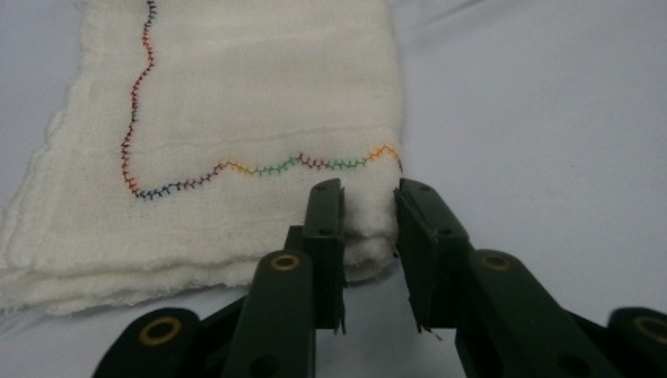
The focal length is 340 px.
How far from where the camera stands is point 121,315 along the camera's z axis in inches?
3.76

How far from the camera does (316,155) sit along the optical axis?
0.105m

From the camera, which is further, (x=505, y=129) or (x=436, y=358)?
(x=505, y=129)

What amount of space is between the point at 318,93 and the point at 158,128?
0.188 feet

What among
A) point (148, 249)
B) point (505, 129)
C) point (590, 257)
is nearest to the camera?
point (148, 249)

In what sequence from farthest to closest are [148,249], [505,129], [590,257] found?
[505,129] > [590,257] > [148,249]

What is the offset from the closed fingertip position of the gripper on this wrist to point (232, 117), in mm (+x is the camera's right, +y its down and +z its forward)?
(-45, -32, 5)

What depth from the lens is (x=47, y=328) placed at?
0.110 metres

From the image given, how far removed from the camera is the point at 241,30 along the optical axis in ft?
0.512

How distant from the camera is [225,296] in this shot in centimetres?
9.5

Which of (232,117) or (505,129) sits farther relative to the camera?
(505,129)

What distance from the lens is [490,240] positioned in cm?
11.9

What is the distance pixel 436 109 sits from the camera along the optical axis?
14.5cm

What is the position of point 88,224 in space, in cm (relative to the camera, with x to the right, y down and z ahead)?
(-6.9, 1.0, 9.6)

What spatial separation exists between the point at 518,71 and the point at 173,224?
154mm

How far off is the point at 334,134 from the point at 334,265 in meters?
0.049

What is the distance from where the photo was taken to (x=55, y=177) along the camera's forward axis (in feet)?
0.337

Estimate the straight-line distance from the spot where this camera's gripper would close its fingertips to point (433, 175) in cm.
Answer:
3.6

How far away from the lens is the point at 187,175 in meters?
0.103

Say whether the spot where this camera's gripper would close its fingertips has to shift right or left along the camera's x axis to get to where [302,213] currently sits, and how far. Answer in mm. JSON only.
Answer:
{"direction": "left", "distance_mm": 18}

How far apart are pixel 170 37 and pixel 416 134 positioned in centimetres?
11.9

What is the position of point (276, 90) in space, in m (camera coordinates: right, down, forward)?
(-0.022, -0.037, 0.127)

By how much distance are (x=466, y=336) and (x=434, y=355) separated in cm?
4.0

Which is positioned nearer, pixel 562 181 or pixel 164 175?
pixel 164 175

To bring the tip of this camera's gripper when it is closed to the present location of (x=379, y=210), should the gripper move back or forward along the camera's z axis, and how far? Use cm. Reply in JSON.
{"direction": "back", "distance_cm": 2.0}

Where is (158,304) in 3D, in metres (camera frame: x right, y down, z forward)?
(-0.049, 0.032, 0.095)
